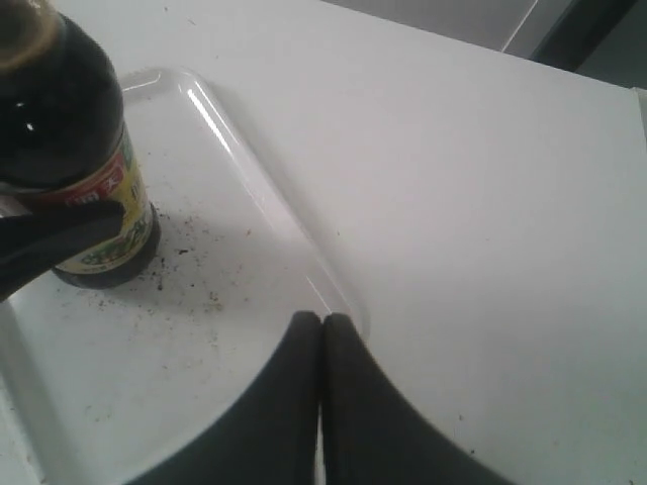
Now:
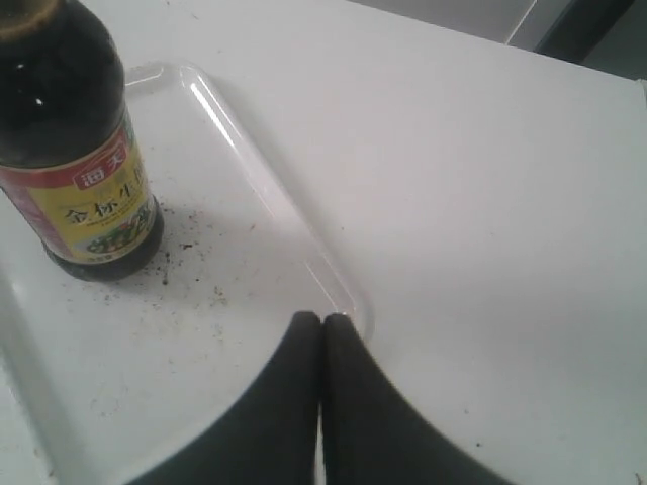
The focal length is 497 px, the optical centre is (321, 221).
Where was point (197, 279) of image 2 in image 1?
[192, 284]
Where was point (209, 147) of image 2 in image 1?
[206, 152]
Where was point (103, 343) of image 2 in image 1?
[97, 348]
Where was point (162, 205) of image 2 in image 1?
[158, 210]
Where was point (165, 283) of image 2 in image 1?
[160, 288]
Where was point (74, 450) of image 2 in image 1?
[67, 456]
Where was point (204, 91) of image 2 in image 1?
[201, 97]
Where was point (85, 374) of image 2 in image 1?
[79, 380]
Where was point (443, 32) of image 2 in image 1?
[439, 40]
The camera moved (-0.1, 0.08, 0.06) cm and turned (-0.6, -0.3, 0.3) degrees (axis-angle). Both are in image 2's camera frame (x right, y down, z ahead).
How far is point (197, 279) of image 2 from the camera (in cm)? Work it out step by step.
Match in image 1: (192, 284)
Lens distortion: small
Corrected for the turn = (192, 284) rotated by (0.6, 0.3, -0.3) degrees = (195, 279)
Parallax in x = 195 - 197 = -2 px, too small to triangulate
Depth by eye ~ 31.5 cm
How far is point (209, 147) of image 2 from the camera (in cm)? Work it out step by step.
Match in image 1: (206, 152)
Lens distortion: small
Corrected for the turn = (206, 152) rotated by (0.6, 0.3, -0.3) degrees = (208, 147)
Parallax in x = 208 - 209 = -1 px, too small to triangulate
Depth by eye ~ 36.1 cm
